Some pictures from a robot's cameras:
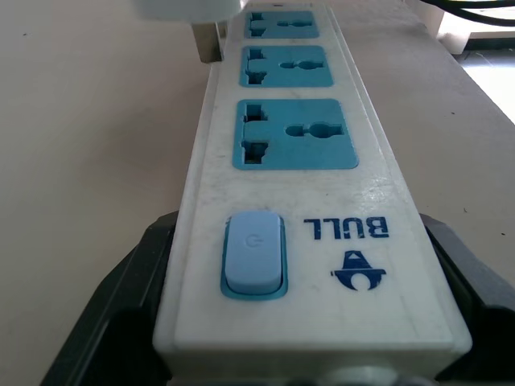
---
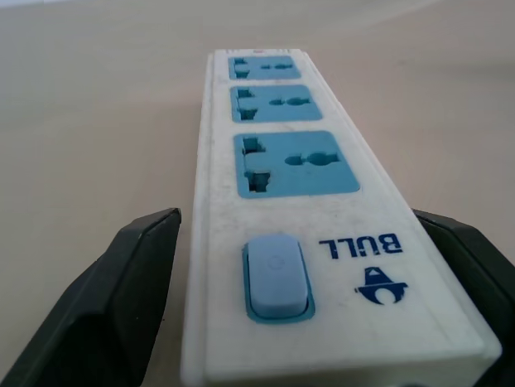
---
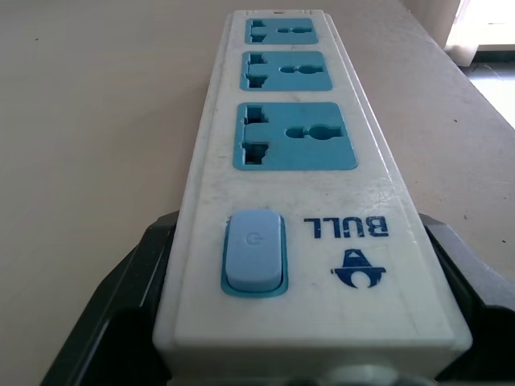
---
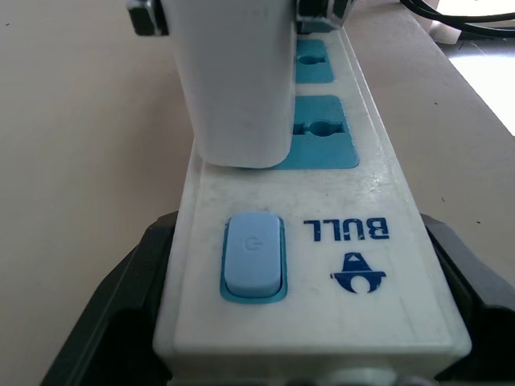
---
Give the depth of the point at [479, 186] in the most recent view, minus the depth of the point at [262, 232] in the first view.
0.06 metres
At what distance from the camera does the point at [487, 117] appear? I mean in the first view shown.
0.16 metres
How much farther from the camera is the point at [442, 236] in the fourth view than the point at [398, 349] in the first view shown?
0.02 metres
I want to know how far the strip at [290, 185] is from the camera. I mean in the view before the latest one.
0.08 metres
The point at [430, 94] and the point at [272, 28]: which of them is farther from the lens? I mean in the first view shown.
the point at [430, 94]
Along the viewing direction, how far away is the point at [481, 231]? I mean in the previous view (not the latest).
0.11 metres
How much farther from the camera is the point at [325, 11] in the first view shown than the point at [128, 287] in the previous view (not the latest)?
0.10 metres
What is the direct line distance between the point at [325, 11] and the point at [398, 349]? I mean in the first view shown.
0.16 metres
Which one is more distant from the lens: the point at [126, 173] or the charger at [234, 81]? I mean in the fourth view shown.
the point at [126, 173]
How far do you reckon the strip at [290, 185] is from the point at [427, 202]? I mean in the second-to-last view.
0.07 metres
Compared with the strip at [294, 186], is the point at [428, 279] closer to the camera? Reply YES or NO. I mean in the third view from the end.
YES
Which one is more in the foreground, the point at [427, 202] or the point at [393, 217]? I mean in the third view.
the point at [393, 217]
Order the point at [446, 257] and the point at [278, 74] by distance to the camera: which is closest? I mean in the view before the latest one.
the point at [446, 257]
